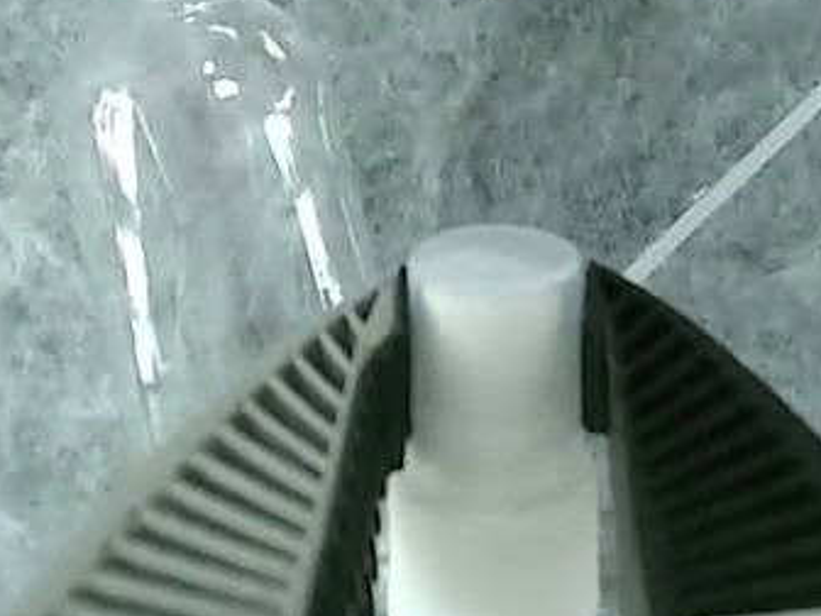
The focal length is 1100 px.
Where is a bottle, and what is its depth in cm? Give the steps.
Pixel: (218, 216)
Edge pixels: (72, 188), (333, 124)
Span in pixels = √((333 - 72)² + (188 - 124)²) = 269 px
True span ≈ 4.5 cm
Distance from the camera = focal length × true span / span in pixels = 1100 × 4.5 / 269 = 18.4 cm
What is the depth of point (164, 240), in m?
0.185
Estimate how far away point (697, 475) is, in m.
0.099
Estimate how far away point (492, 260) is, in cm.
12.8
